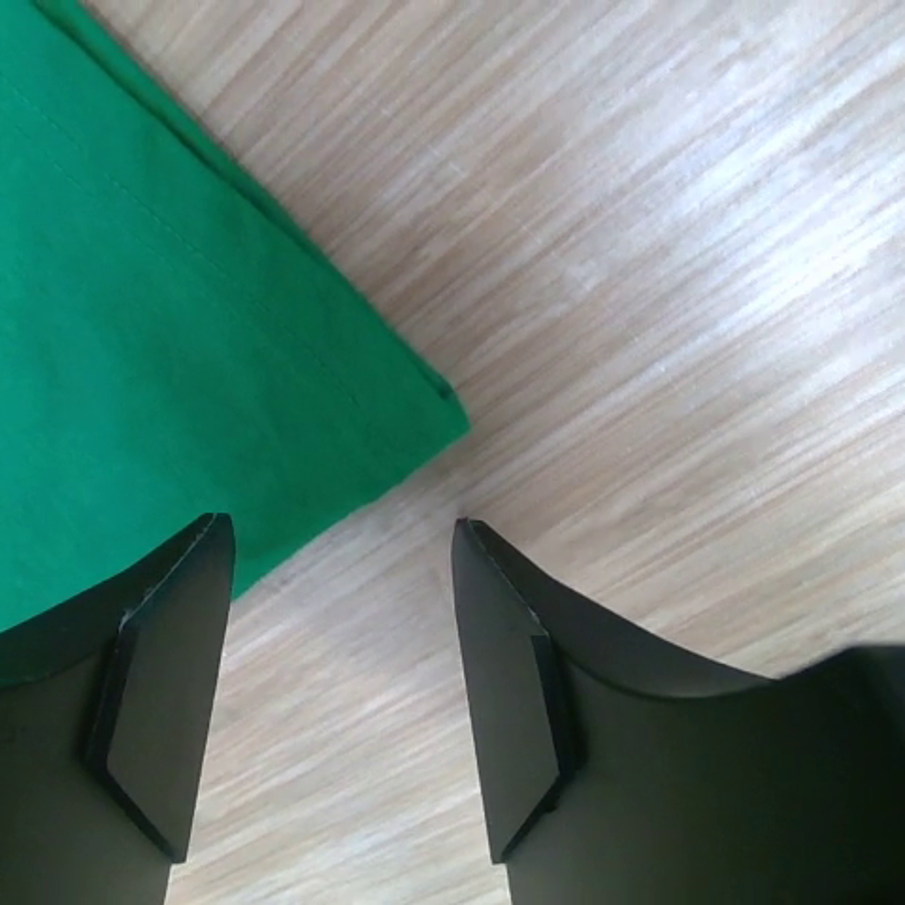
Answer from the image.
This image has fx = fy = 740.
The left/right gap between the gripper fingers and the cloth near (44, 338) measures 0.062 m to the left.
The depth of the cloth is 0.155 m.
